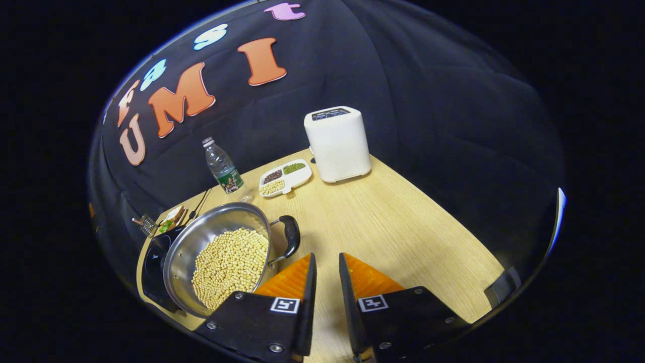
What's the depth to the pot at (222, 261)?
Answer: Approximately 8.6 in
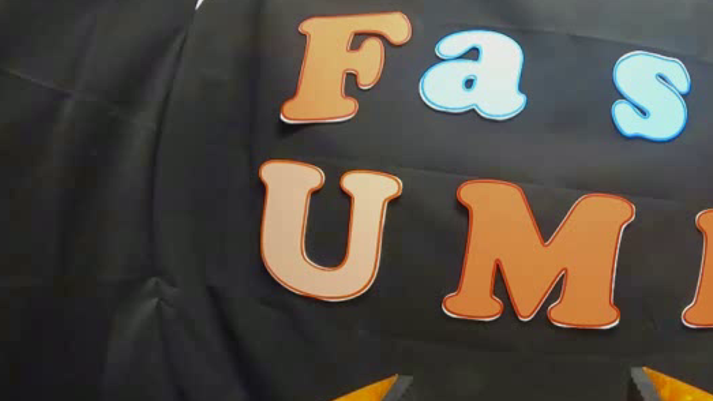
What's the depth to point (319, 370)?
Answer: Approximately 35.3 in
